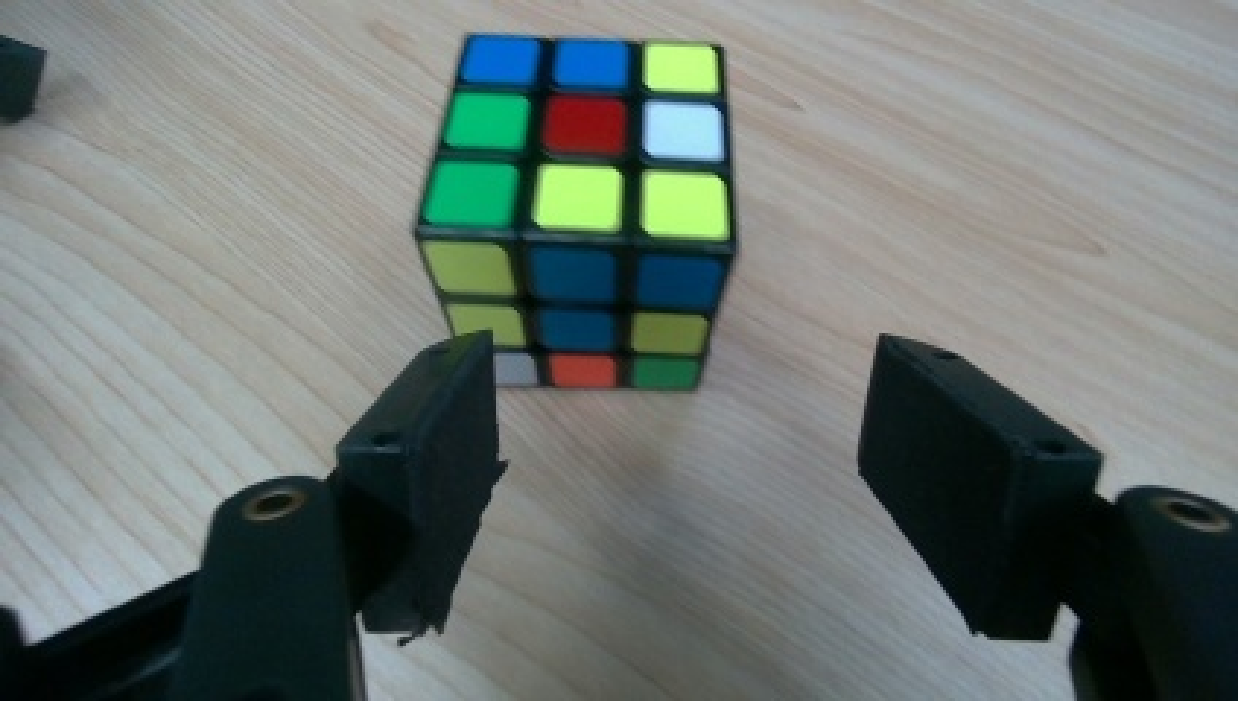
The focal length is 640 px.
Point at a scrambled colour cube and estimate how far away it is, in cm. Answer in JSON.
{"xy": [585, 205], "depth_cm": 10.8}
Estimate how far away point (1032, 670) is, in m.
0.126
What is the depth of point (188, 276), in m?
0.168
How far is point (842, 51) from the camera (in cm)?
22.2
